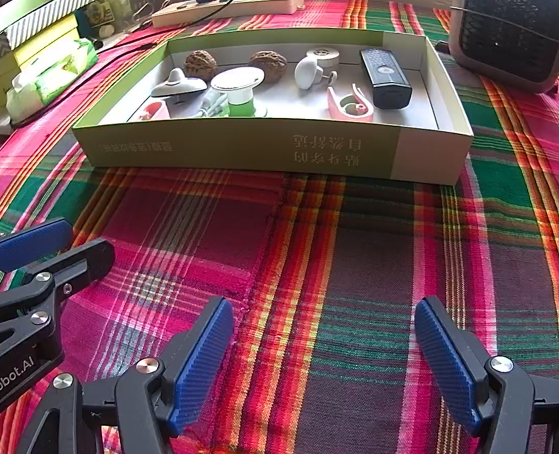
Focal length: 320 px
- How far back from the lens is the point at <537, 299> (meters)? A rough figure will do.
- 0.11 meters, roughly.
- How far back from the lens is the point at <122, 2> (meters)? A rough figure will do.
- 0.45 meters, roughly.
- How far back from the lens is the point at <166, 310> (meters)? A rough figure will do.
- 0.13 meters, roughly.
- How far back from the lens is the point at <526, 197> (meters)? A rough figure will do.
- 0.14 meters, roughly.
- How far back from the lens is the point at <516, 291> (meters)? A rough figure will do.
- 0.11 meters, roughly.
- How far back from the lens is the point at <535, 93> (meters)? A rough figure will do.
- 0.21 meters, roughly.
